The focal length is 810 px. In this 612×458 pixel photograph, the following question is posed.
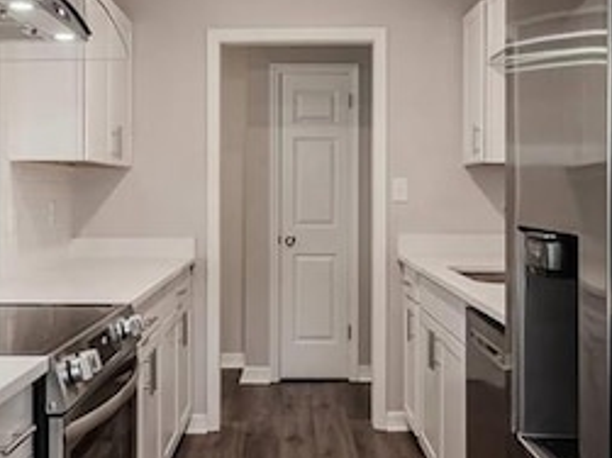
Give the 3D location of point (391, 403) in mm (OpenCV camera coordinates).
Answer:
(458, 941, 4430)

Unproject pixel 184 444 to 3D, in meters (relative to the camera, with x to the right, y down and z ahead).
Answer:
(-0.62, 1.10, 4.15)

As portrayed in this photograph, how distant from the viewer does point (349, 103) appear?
18.2 feet

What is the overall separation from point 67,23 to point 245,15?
236 centimetres

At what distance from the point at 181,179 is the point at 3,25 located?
7.61 ft

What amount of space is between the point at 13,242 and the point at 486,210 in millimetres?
2389

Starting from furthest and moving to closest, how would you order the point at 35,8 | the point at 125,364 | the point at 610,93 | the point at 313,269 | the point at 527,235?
the point at 313,269
the point at 125,364
the point at 35,8
the point at 527,235
the point at 610,93

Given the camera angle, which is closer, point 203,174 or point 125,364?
point 125,364

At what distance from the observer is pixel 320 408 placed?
4917mm

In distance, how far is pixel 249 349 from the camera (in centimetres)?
578

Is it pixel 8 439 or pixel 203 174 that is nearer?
pixel 8 439

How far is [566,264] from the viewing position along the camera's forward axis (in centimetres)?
126

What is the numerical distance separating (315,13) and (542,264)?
130 inches

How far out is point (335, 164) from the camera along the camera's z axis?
557 centimetres

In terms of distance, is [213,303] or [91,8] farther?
[213,303]

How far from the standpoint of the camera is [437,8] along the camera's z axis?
4.32m

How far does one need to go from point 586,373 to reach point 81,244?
3.65 meters

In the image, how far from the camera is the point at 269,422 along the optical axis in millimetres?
4591

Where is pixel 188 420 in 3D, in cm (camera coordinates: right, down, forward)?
(-62, 100, 427)

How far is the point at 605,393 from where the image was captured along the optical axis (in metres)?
1.03

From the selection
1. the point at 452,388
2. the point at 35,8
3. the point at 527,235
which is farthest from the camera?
the point at 452,388

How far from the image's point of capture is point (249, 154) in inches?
223

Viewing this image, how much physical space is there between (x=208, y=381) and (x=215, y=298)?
0.45m
